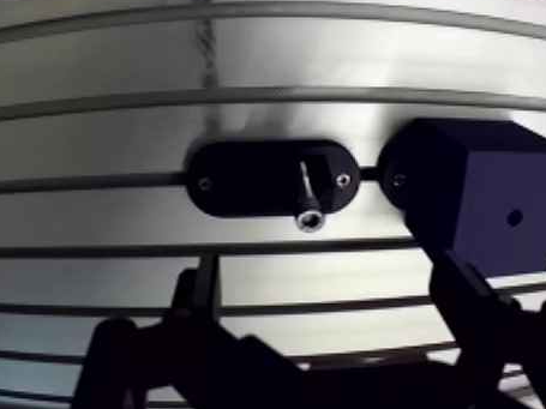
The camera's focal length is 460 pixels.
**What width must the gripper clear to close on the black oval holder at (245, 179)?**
Roughly 0.045 m.

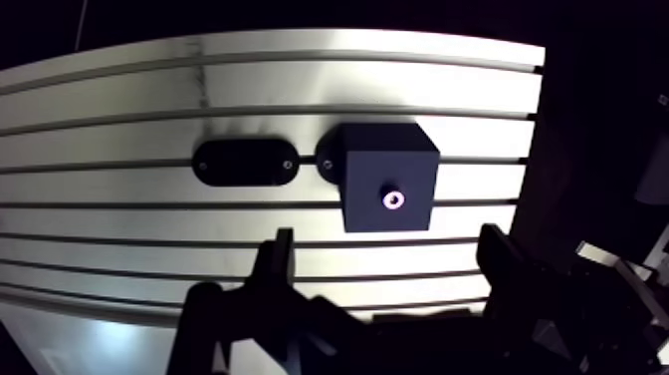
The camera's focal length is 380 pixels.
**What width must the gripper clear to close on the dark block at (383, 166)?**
Roughly 0.075 m.

